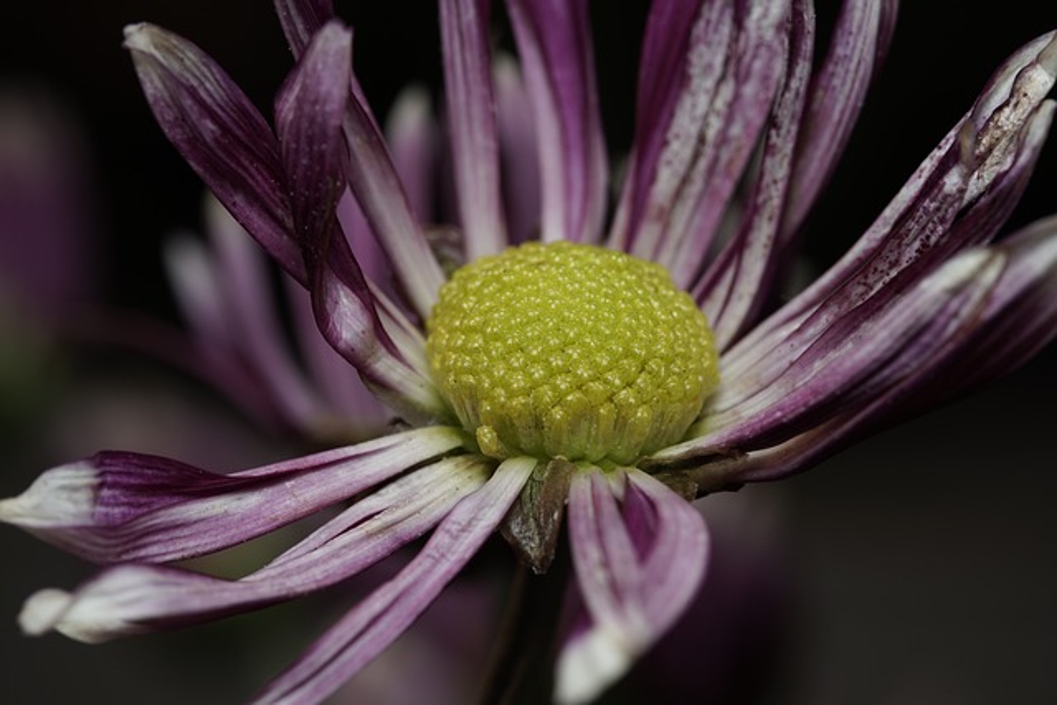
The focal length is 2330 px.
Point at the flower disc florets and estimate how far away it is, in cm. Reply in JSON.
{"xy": [572, 352], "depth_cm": 10.8}
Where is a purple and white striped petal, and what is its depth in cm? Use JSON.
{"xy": [265, 585], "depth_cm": 9.7}
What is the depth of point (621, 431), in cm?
10.7
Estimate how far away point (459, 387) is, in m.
0.108
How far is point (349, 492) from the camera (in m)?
0.105
